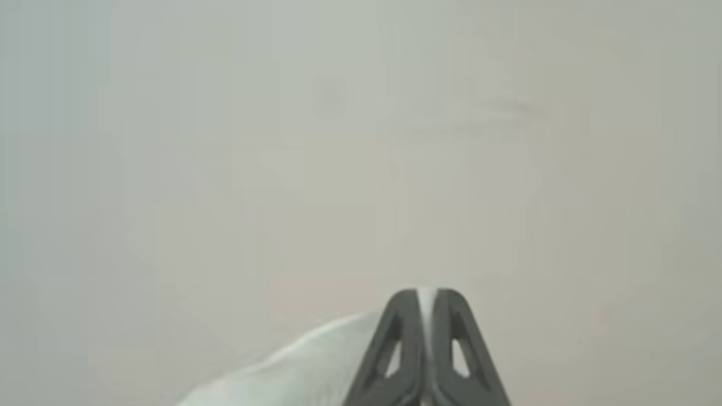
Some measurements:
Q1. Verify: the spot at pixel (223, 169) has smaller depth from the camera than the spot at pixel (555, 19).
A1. no

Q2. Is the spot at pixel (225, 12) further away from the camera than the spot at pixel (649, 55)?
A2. yes

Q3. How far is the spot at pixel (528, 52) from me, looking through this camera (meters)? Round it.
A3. 0.36 meters

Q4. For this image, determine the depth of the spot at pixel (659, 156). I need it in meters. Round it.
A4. 0.34 meters

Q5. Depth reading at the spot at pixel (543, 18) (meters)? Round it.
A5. 0.36 meters

